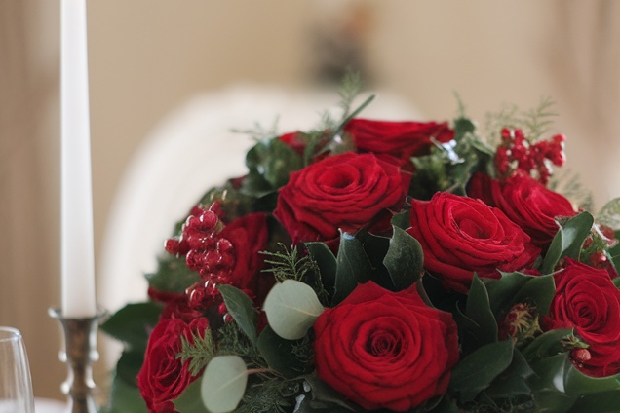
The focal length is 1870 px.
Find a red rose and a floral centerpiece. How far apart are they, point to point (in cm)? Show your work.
Red rose: pixel (385, 348), depth ≈ 99.9 cm
Floral centerpiece: pixel (405, 340), depth ≈ 99.7 cm
Difference in the image plane ≈ 1.1 cm
Depth difference = 99.9 − 99.7 = 0.2 cm
Distance = √(difference in the image plane² + depth difference²) = √(1.1² + 0.2²) = 1.1 cm
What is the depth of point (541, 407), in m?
1.022
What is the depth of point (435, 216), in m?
1.045
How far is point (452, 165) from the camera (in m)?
1.153
